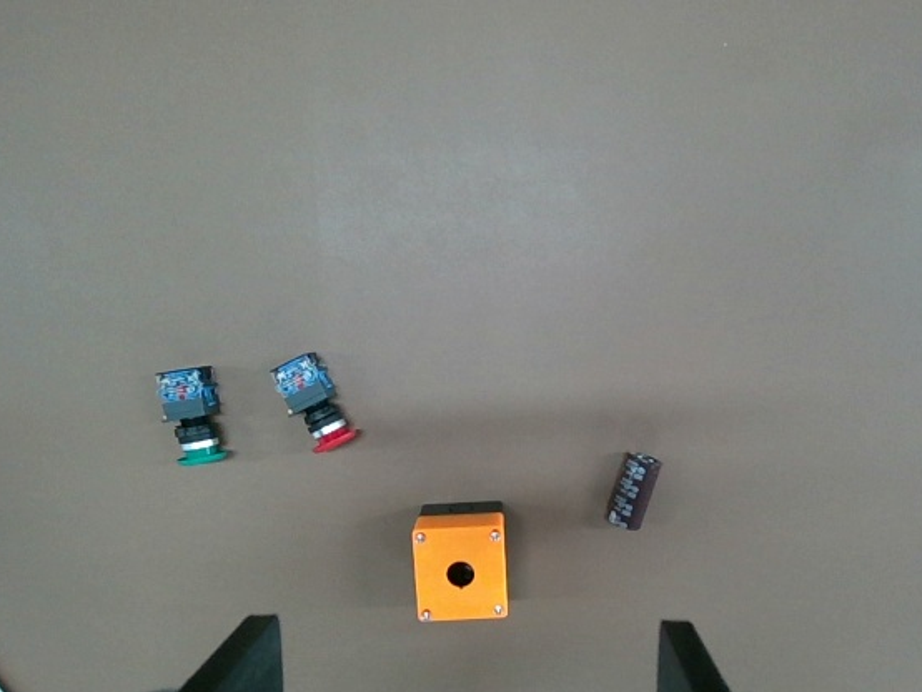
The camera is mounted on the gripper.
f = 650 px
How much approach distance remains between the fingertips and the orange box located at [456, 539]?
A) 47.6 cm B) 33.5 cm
B) 33.5 cm
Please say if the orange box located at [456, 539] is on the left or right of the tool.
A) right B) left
B) left
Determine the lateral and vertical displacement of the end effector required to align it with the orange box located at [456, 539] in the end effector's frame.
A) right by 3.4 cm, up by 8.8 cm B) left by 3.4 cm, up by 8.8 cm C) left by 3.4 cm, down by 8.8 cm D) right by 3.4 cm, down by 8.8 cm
C) left by 3.4 cm, down by 8.8 cm
